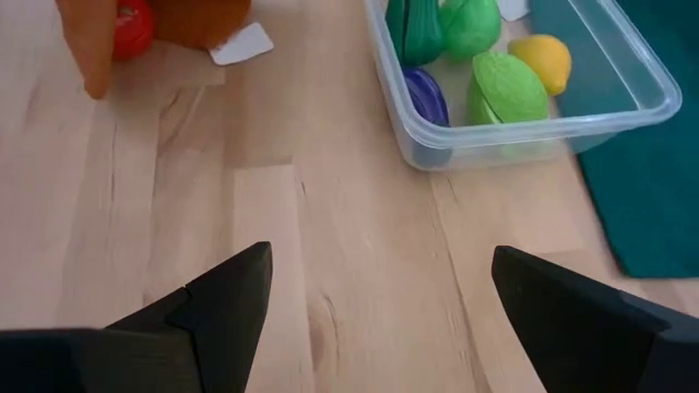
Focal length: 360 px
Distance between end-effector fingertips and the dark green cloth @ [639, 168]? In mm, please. 263 mm.
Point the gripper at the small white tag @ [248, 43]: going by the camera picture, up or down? Up.
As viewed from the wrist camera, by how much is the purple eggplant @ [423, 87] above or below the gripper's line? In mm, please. Up 41 mm.
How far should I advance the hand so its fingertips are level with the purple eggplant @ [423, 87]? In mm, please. 160 mm.
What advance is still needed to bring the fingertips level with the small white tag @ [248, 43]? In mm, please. 225 mm.
